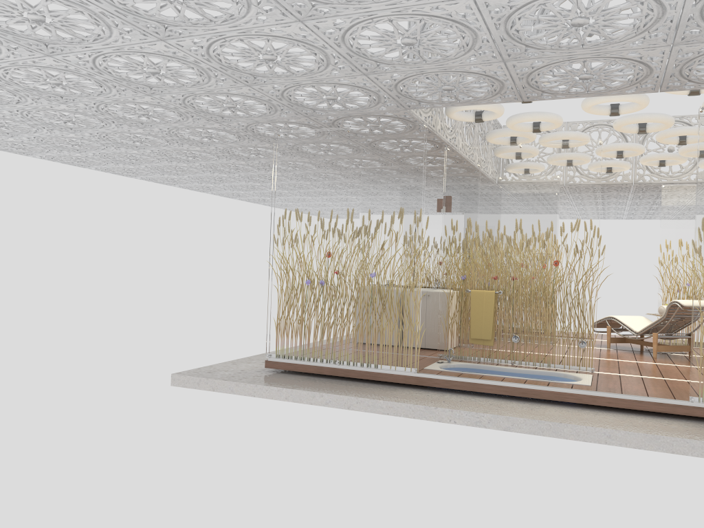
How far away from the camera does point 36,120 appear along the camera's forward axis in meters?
7.74

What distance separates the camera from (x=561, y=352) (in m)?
6.96

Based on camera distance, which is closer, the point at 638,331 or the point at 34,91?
the point at 34,91

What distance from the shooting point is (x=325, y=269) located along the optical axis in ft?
22.1

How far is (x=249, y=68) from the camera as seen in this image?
536 cm

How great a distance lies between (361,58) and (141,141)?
5.01 m

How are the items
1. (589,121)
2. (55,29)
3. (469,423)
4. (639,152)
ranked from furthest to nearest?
1. (589,121)
2. (639,152)
3. (469,423)
4. (55,29)

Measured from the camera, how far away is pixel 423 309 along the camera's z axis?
327 inches

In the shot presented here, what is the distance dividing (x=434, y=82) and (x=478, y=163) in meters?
2.00

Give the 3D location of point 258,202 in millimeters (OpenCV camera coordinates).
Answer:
(-2600, -1717, 17014)

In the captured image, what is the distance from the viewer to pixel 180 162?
10.6m

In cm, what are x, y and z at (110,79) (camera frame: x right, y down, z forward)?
(-231, -177, 584)

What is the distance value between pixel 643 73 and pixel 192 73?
12.9 feet

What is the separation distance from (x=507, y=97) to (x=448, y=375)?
2.85 metres

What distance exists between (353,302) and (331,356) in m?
0.65

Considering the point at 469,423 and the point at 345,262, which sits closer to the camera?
the point at 469,423

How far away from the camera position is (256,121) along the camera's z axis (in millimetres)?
7336

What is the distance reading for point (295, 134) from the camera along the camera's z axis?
22.7 feet

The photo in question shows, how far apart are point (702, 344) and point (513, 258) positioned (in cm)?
232

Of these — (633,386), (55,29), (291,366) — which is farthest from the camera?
(291,366)

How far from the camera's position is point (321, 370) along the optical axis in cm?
676

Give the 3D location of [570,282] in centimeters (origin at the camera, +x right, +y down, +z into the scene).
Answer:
(249, 21, 693)

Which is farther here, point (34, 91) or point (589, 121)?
point (589, 121)
